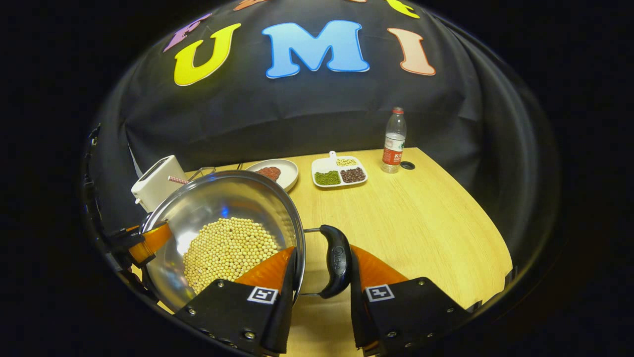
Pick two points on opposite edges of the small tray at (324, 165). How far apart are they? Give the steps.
Actual span ≈ 16.5 cm
Edge pixels: (311, 171), (362, 165)
Span in the image = √((362 − 311)² + (171 − 165)²) = 51 px
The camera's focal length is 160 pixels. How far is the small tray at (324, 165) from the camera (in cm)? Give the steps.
Distance = focal length × actual span / span in the image = 160 × 16.5 / 51 = 51.8 cm
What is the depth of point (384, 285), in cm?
6.5
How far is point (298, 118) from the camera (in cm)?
52.1
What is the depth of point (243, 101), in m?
0.463
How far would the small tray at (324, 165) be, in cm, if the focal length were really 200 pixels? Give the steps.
Distance = focal length × actual span / span in the image = 200 × 16.5 / 51 = 64.7 cm
